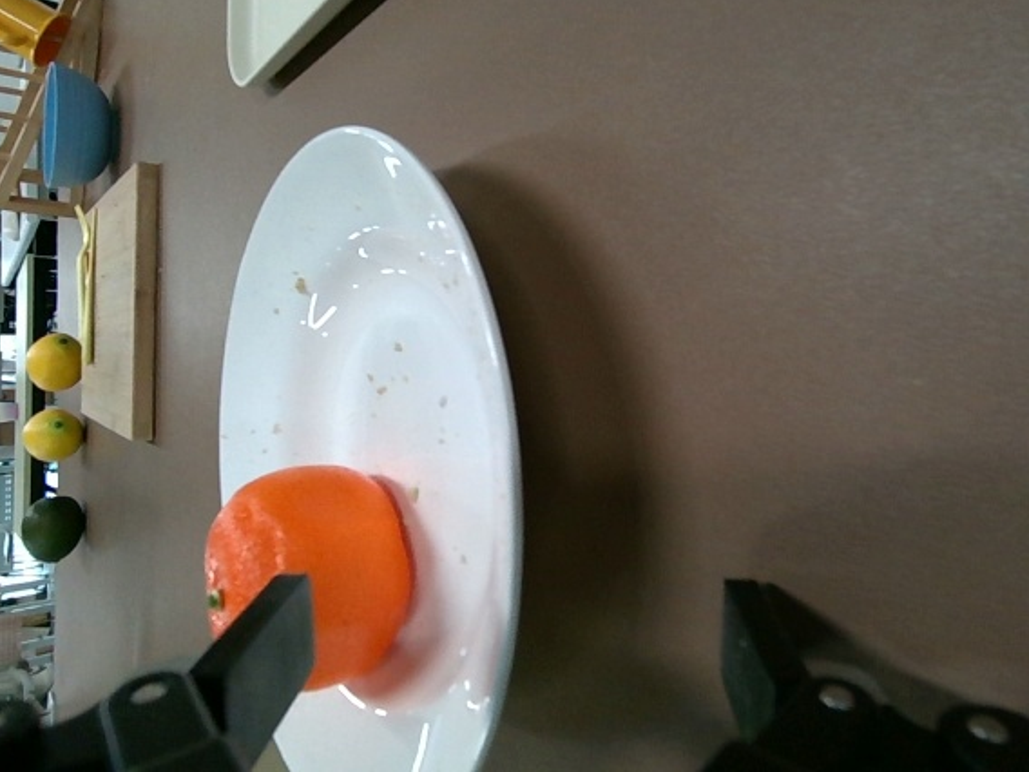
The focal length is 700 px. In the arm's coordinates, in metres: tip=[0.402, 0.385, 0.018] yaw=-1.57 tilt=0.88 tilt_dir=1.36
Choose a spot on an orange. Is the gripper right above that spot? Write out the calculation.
Orange: pixel (325, 522)
Where the gripper would land: (523, 595)
Offset right in the image ≈ -0.093 m
Offset up in the image ≈ 0.004 m
Image right, in the arm's axes = (cos(yaw), sin(yaw)) = (cos(-1.57), sin(-1.57)) = (0.001, -1.000)
Image up, in the arm's axes = (-sin(yaw), cos(yaw)) = (1.000, 0.001)
Move = offset right × image right + offset up × image up = -0.093 × (0.001, -1.000) + 0.004 × (1.000, 0.001) = (0.004, 0.093) m
New position = tip + move = (0.402, 0.385) + (0.004, 0.093) = (0.406, 0.478) m
Distance to move = √(0.004² + 0.093²) = 0.093 m
Lined up (within 0.02 m)? 0.093 ≥ 0.02, so no
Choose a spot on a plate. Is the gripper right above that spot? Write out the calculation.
Plate: pixel (366, 354)
Where the gripper would land: (523, 595)
Offset right in the image ≈ -0.126 m
Offset up in the image ≈ 0.060 m
Image right, in the arm's axes = (cos(yaw), sin(yaw)) = (cos(-1.57), sin(-1.57)) = (0.001, -1.000)
Image up, in the arm's axes = (-sin(yaw), cos(yaw)) = (1.000, 0.001)
Move = offset right × image right + offset up × image up = -0.126 × (0.001, -1.000) + 0.060 × (1.000, 0.001) = (0.060, 0.126) m
New position = tip + move = (0.402, 0.385) + (0.060, 0.126) = (0.462, 0.511) m
Distance to move = √(0.060² + 0.126²) = 0.140 m
Lined up (within 0.02 m)? 0.140 ≥ 0.02, so no
